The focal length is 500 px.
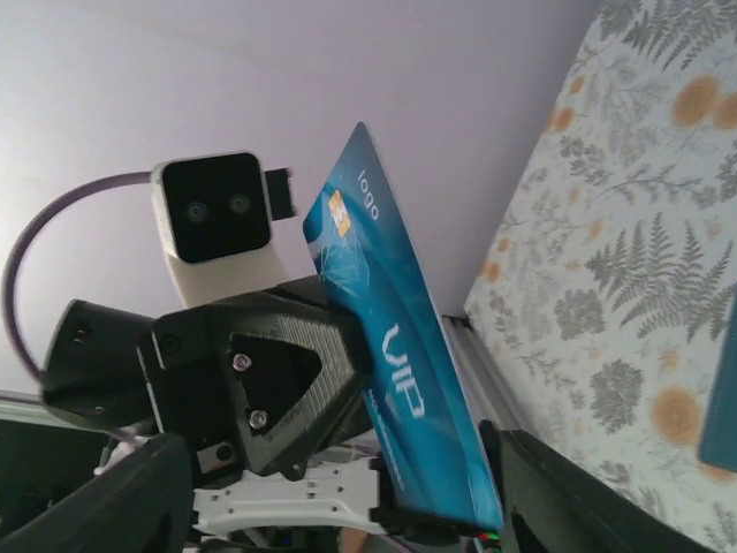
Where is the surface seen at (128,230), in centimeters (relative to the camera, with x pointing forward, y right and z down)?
(62.6, -31.4, -5.9)

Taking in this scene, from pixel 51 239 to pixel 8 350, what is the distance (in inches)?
7.86

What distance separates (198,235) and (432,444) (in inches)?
5.17

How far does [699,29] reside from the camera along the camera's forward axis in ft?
1.403

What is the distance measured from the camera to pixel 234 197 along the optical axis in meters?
0.203

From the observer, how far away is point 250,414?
175mm

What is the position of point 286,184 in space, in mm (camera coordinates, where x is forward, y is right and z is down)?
(216, -36, -40)

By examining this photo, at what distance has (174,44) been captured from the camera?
0.537 m

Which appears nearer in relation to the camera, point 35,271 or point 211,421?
point 211,421

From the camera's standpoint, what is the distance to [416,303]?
0.348 ft

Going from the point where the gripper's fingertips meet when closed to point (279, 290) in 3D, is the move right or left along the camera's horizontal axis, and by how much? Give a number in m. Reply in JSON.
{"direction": "left", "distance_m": 0.031}

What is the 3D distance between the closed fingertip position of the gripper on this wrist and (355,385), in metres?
0.040

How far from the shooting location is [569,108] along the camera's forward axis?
57.9 cm

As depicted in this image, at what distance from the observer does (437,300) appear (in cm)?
76.2

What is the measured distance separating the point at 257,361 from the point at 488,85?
545 mm

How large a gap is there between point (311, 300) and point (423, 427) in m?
0.070

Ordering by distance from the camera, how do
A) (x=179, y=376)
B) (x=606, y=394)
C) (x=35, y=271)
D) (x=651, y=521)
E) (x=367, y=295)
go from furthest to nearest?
(x=35, y=271) → (x=606, y=394) → (x=179, y=376) → (x=367, y=295) → (x=651, y=521)

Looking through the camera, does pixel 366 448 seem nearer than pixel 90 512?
No

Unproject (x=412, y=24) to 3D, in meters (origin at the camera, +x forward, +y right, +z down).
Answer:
(0.570, 0.050, -0.288)

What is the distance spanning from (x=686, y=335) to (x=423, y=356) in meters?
0.356

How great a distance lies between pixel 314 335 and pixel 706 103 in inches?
16.40

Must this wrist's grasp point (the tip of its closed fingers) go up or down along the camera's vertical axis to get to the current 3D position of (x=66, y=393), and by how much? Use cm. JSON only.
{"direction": "down", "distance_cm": 2.2}

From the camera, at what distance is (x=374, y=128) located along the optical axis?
2.030ft

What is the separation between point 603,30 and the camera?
54.8cm

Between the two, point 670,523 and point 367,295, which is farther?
point 670,523

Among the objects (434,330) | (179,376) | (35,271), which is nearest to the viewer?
(434,330)

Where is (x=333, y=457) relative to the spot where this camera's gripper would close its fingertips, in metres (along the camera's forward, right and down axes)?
(0.404, -0.032, 0.149)
